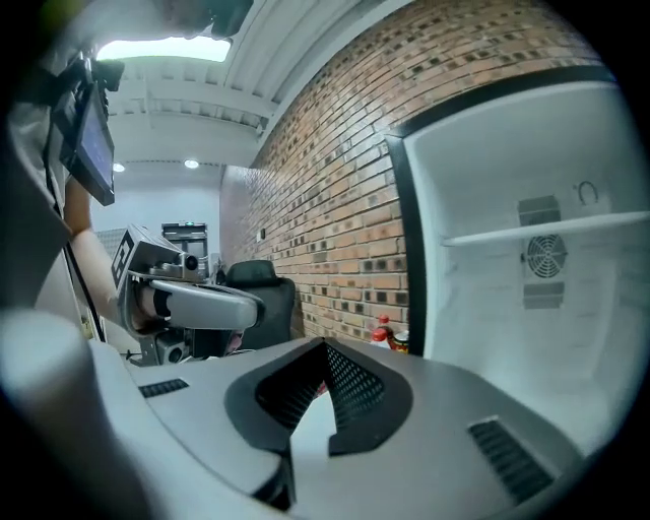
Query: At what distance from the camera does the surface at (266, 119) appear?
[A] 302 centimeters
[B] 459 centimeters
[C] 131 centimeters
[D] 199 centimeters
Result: C
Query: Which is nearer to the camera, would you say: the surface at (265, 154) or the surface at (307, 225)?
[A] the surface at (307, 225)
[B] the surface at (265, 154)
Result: A
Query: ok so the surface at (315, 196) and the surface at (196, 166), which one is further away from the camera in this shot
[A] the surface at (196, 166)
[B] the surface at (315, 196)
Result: A
